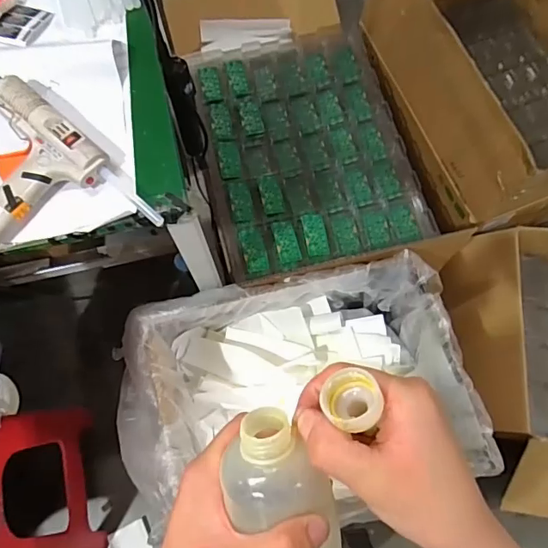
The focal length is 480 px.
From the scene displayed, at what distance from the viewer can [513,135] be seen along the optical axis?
0.957 meters

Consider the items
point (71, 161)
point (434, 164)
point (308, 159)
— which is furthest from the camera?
point (434, 164)

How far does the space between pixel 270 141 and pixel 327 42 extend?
33.0 centimetres

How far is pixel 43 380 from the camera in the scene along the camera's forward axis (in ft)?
4.358

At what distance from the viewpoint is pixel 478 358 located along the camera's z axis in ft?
3.685

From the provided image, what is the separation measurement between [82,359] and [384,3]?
124.6 centimetres

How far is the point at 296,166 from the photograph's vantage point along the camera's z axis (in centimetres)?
113.0

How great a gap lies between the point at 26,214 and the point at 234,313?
43.5 centimetres

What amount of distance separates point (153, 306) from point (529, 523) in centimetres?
104.5

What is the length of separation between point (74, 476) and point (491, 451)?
87.1cm

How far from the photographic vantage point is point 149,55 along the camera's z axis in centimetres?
63.3

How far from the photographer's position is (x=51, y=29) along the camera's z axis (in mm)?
646

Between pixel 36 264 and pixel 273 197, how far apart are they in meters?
0.693

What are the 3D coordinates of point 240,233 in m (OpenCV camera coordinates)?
(-0.074, -0.089, 1.056)

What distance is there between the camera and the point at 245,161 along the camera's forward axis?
1127 millimetres

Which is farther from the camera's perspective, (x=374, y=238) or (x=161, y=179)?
(x=374, y=238)

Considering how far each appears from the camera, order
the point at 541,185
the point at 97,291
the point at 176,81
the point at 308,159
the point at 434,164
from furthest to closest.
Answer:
1. the point at 97,291
2. the point at 434,164
3. the point at 308,159
4. the point at 541,185
5. the point at 176,81

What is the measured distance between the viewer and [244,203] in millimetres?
1088

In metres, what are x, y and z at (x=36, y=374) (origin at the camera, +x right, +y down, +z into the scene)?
(-0.651, 0.277, 1.322)

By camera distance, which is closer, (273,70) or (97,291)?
(273,70)

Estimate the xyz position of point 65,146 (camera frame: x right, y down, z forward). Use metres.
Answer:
(-0.239, -0.146, 0.553)

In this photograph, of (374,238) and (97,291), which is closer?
(374,238)

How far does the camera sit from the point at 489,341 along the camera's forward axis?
1.116 metres
